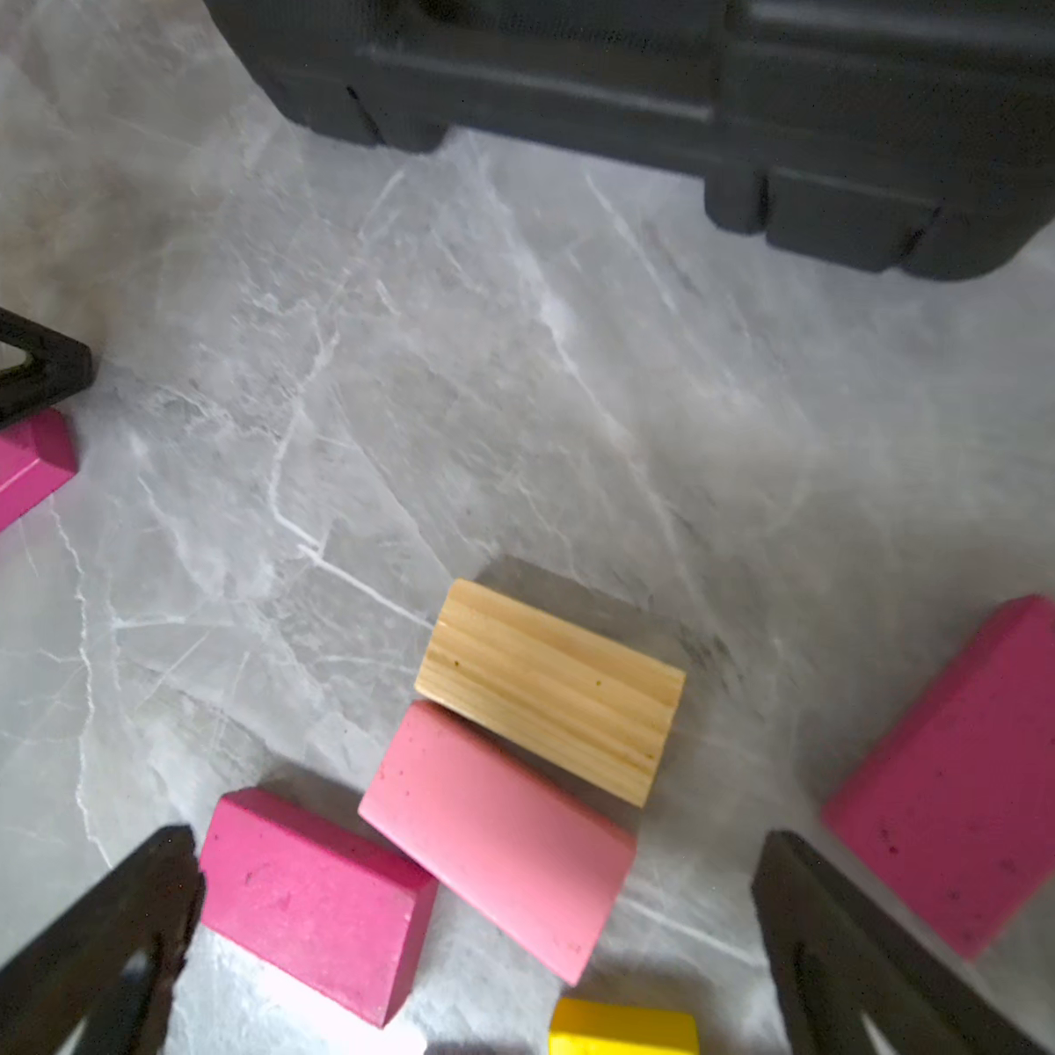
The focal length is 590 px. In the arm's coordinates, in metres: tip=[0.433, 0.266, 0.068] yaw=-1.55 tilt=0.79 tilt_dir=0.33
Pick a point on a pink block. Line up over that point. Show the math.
Pink block: pixel (497, 840)
Spot straight below the gripper: (537, 818)
Gap right in the image ≈ -0.010 m
Gap up in the image ≈ -0.005 m
Image right, in the arm's axes = (cos(yaw), sin(yaw)) = (cos(-1.55), sin(-1.55)) = (0.021, -1.000)
Image up, in the arm's axes = (-sin(yaw), cos(yaw)) = (1.000, 0.021)
Move = gap right × image right + gap up × image up = -0.010 × (0.021, -1.000) + (-0.005) × (1.000, 0.021) = (-0.005, 0.010) m
Target = tip + move = (0.433, 0.266) + (-0.005, 0.010) = (0.428, 0.276) m
Length of the move = √((-0.005)² + 0.010²) = 0.011 m
Lined up to begin with (within 0.02 m)? 0.011 < 0.02, so yes
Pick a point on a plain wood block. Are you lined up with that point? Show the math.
Plain wood block: pixel (551, 688)
Spot straight below the gripper: (537, 818)
Gap right in the image ≈ 0.004 m
Gap up in the image ≈ 0.027 m
Image right, in the arm's axes = (cos(yaw), sin(yaw)) = (cos(-1.55), sin(-1.55)) = (0.021, -1.000)
Image up, in the arm's axes = (-sin(yaw), cos(yaw)) = (1.000, 0.021)
Move = gap right × image right + gap up × image up = 0.004 × (0.021, -1.000) + 0.027 × (1.000, 0.021) = (0.027, -0.003) m
Target = tip + move = (0.433, 0.266) + (0.027, -0.003) = (0.460, 0.263) m
Length of the move = √(0.027² + (-0.003)²) = 0.027 m
Lined up (within 0.02 m)? 0.027 ≥ 0.02, so no
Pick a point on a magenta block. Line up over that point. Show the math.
Magenta block: pixel (314, 904)
Spot straight below the gripper: (537, 818)
Gap right in the image ≈ -0.056 m
Gap up in the image ≈ -0.021 m
Image right, in the arm's axes = (cos(yaw), sin(yaw)) = (cos(-1.55), sin(-1.55)) = (0.021, -1.000)
Image up, in the arm's axes = (-sin(yaw), cos(yaw)) = (1.000, 0.021)
Move = gap right × image right + gap up × image up = -0.056 × (0.021, -1.000) + (-0.021) × (1.000, 0.021) = (-0.022, 0.056) m
Target = tip + move = (0.433, 0.266) + (-0.022, 0.056) = (0.411, 0.322) m
Length of the move = √((-0.022)² + 0.056²) = 0.060 m
Lined up to begin with (within 0.02 m)? 0.060 ≥ 0.02, so no
